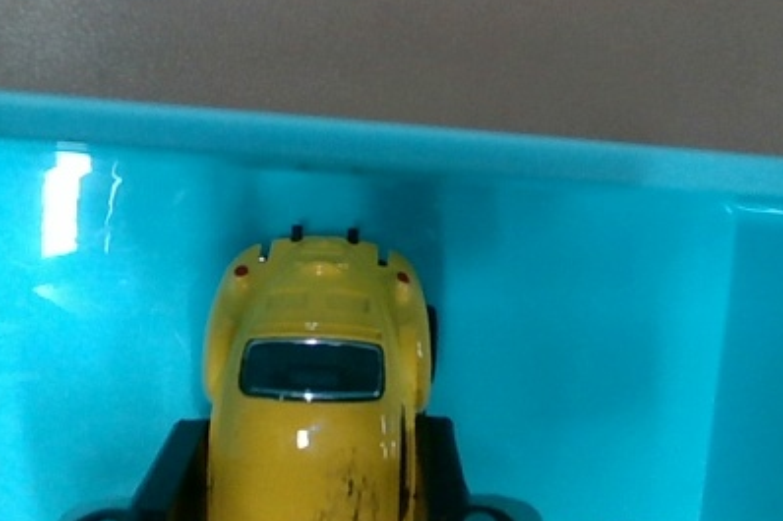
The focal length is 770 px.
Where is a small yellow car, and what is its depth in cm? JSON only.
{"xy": [319, 368], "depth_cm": 13.3}
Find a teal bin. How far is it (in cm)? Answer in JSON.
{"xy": [717, 350], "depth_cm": 18.5}
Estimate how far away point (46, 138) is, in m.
0.159
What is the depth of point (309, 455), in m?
0.128
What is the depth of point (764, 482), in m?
0.172
